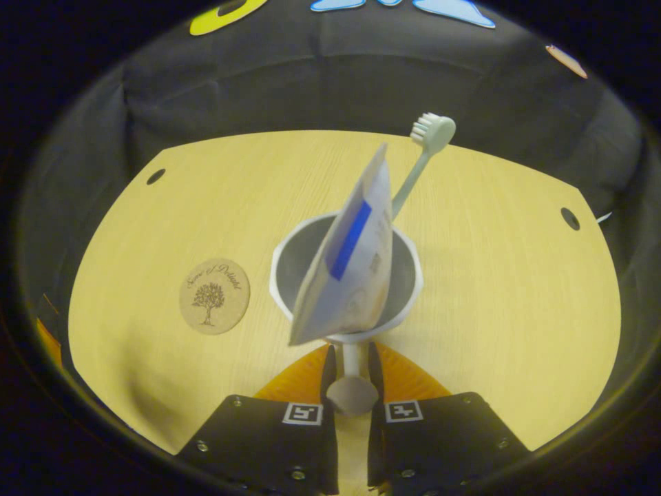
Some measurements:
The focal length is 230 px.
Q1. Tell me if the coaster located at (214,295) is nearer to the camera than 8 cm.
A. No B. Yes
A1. A.

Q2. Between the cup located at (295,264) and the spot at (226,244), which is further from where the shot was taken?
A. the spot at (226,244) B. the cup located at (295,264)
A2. A.

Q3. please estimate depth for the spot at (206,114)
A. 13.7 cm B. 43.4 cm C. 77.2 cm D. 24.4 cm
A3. B.

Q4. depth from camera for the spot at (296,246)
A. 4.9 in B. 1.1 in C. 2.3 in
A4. A.

